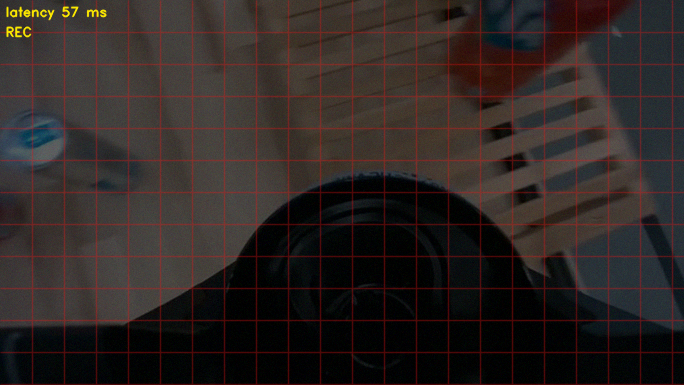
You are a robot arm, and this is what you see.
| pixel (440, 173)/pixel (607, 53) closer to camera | pixel (440, 173) |
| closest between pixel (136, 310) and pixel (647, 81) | pixel (136, 310) |
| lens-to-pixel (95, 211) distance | 40 cm |
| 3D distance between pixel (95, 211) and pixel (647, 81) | 198 cm |
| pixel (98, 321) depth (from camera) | 38 cm |
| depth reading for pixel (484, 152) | 27 cm |
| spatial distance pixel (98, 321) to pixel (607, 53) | 193 cm |
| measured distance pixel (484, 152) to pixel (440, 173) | 4 cm |
